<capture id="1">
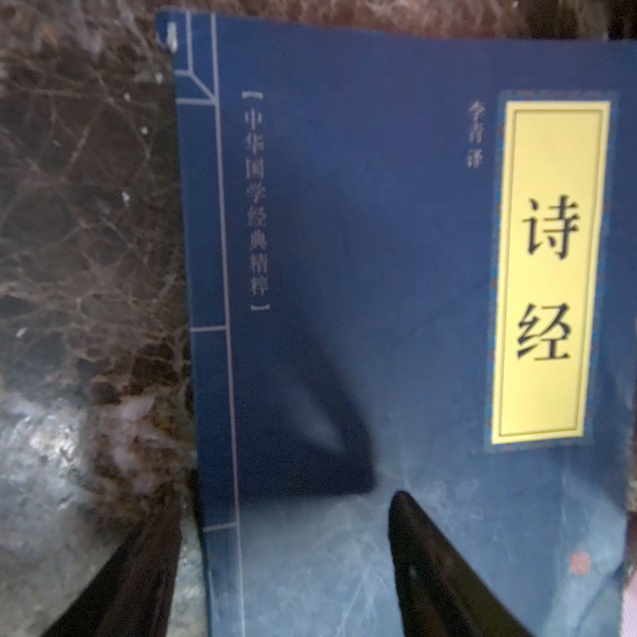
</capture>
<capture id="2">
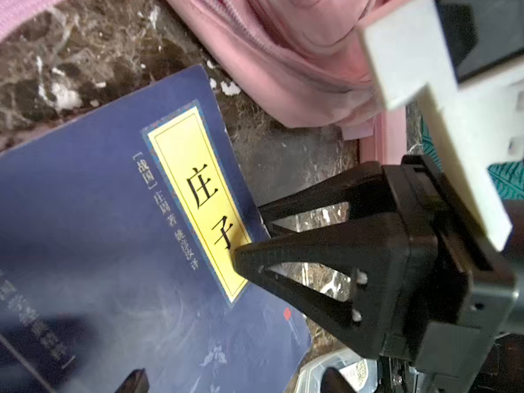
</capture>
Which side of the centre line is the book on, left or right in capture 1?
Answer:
right
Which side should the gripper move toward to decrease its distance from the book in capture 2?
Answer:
left
